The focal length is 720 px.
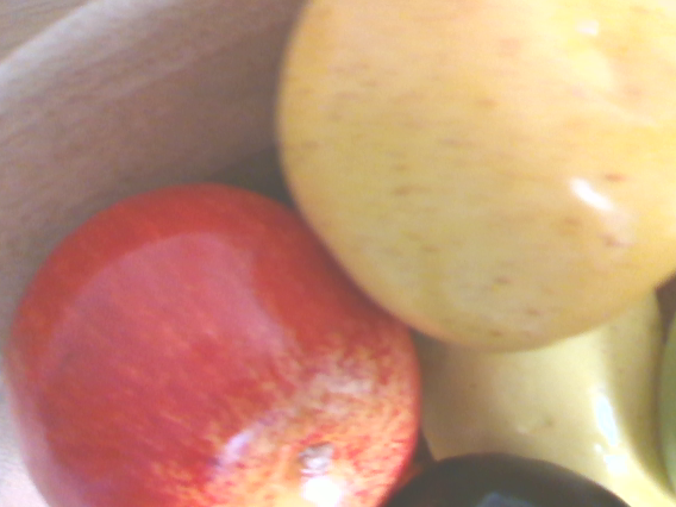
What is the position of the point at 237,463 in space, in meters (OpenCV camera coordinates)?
(-0.016, 0.033, 0.113)

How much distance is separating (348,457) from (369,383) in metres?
0.013

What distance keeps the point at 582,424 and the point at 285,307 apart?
0.064 meters

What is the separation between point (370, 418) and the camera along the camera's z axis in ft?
0.395

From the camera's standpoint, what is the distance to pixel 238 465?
113 mm

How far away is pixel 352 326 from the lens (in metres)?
0.119

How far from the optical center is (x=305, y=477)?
11.7 centimetres

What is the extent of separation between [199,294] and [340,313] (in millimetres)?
23

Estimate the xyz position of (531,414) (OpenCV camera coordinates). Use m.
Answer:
(0.037, 0.031, 0.139)

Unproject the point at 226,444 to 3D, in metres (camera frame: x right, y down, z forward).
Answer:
(-0.017, 0.030, 0.112)

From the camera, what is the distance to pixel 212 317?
0.114 m

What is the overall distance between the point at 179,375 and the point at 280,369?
0.051ft

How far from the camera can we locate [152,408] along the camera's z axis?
111mm

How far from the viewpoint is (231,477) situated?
113 millimetres

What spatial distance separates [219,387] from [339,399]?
2.0 cm

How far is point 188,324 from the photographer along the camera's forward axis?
11.4 centimetres

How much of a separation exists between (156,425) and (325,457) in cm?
2.7

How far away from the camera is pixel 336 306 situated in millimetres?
118
